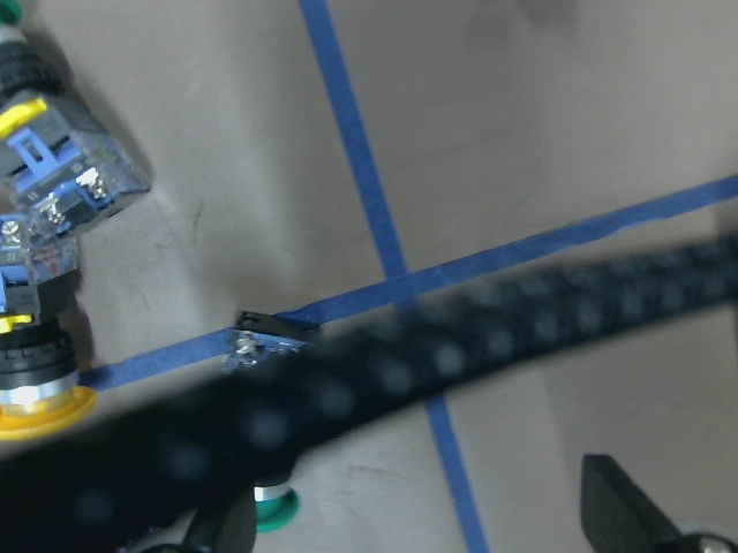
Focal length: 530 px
What's the camera depth reading for the surface at (30,288) in inches?
7.3
What is the depth value of the surface at (276,280) in inches?
8.7
How much distance separates the camera from the surface at (55,203) in inches?
7.1
What's the distance between the surface at (629,371) and the surface at (276,280) in inches?
6.5
How far from the camera would you say the surface at (384,100) is in inches?
8.4
how far is it the surface at (30,288) to the surface at (543,379)
I need it in inches.
8.2
What's the range from the camera to the surface at (316,319) in inches?
8.9
